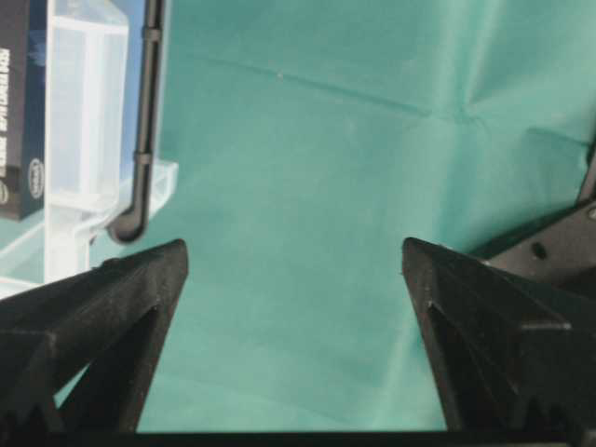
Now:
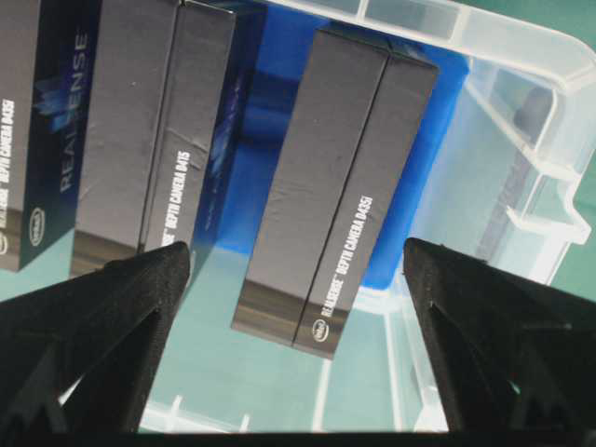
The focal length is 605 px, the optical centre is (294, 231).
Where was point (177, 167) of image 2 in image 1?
out of view
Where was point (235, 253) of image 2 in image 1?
out of view
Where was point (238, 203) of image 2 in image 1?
out of view
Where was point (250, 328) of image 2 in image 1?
out of view
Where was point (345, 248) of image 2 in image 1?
out of view
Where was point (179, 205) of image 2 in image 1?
out of view
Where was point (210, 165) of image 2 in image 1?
out of view
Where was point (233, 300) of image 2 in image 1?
out of view
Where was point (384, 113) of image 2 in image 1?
out of view
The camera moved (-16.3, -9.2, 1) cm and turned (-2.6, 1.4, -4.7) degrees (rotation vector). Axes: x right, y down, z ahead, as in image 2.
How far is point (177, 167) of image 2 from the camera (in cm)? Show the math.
Same point in image 1: out of view, so can't triangulate
Estimated depth ≈ 26.4 cm
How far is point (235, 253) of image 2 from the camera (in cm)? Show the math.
Same point in image 1: out of view, so can't triangulate
Estimated depth ≈ 37.3 cm
